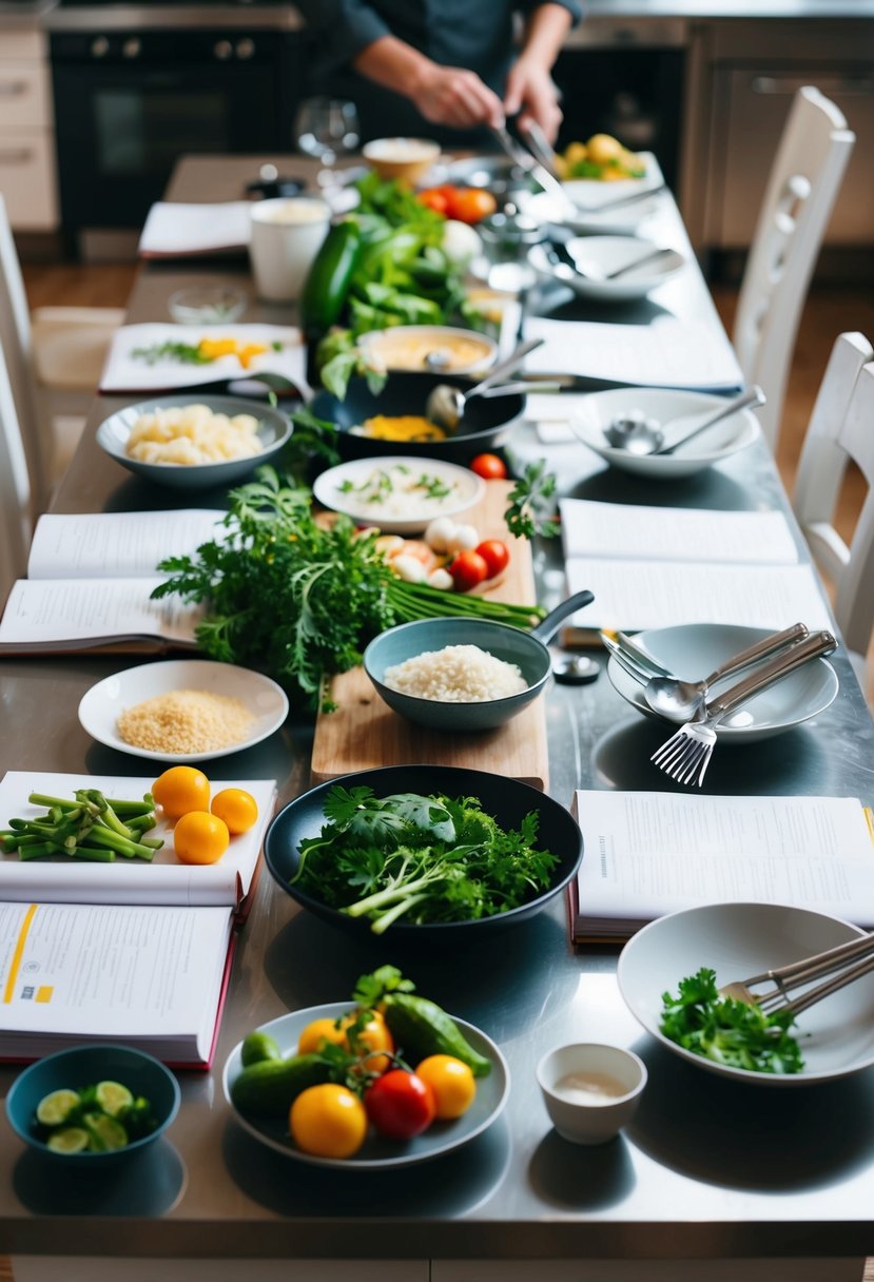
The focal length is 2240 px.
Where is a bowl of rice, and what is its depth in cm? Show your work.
Position in the image: (464, 668)
Endpoints: (372, 681), (589, 599)
Size in the image = sqrt((589 - 372)^2 + (681 - 599)^2) = 232 px
True size ≈ 23.3 cm
Depth = focal length * true size / size in the image = 2240 * 23.3 / 232 = 225.0 cm
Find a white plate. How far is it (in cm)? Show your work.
Position in the image: (373, 1143)
Endpoints: (221, 1086), (499, 1111)
Size in the image = sqrt((499 - 221)^2 + (1111 - 1086)^2) = 279 px
True size ≈ 21.8 cm
Depth = focal length * true size / size in the image = 2240 * 21.8 / 279 = 175.0 cm
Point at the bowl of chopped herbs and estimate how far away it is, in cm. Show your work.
Position in the image: (423, 853)
Endpoints: (265, 850), (580, 853)
Size in the image = sqrt((580 - 265)^2 + (853 - 850)^2) = 315 px
True size ≈ 27.5 cm
Depth = focal length * true size / size in the image = 2240 * 27.5 / 315 = 195.6 cm
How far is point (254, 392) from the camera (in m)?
3.006
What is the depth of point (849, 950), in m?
1.864
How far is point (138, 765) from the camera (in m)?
2.198
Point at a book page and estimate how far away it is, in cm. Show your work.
Position in the image: (694, 595)
Endpoints: (568, 589), (824, 598)
Size in the image = sqrt((824 - 568)^2 + (598 - 589)^2) = 256 px
True size ≈ 28.6 cm
Depth = focal length * true size / size in the image = 2240 * 28.6 / 256 = 250.2 cm
